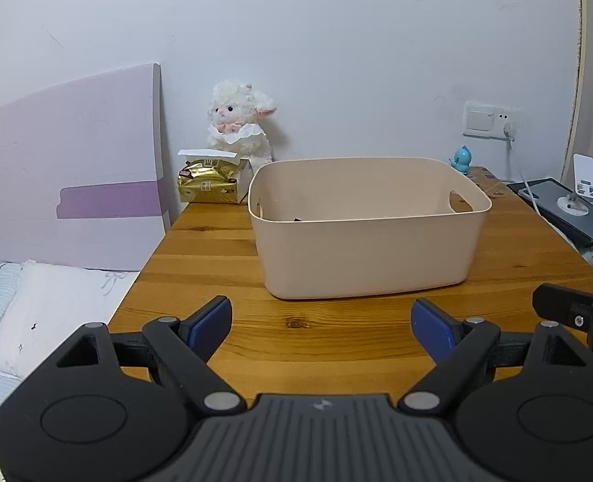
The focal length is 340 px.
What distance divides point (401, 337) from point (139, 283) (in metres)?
0.359

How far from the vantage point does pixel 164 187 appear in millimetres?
850

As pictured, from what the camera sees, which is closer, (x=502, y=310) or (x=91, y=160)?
(x=502, y=310)

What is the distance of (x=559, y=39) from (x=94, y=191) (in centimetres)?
136.5

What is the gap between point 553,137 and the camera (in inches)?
30.38

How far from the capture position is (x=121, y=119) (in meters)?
0.740

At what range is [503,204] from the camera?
0.631 m

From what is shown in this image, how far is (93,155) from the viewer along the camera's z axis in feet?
2.531

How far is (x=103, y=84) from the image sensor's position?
71.1cm

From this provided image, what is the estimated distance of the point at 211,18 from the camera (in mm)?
673

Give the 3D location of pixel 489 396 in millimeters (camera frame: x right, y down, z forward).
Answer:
(38, 33, 56)

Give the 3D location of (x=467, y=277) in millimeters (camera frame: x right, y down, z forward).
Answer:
(238, 54, 436)

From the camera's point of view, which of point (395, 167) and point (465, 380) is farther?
point (395, 167)

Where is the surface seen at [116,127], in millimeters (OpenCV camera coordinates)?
(-464, -278, 746)

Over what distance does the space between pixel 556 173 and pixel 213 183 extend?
1.000 metres

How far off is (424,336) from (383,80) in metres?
0.767

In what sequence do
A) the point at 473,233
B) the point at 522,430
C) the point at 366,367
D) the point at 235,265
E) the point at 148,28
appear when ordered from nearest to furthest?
the point at 522,430
the point at 366,367
the point at 473,233
the point at 235,265
the point at 148,28

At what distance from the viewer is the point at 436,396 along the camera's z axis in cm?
6.1

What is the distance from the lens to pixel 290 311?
405mm

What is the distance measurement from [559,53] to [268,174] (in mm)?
894

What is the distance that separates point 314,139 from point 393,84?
9.57 inches

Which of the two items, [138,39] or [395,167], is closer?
[395,167]

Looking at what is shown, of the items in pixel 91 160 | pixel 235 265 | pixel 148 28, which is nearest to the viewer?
pixel 235 265
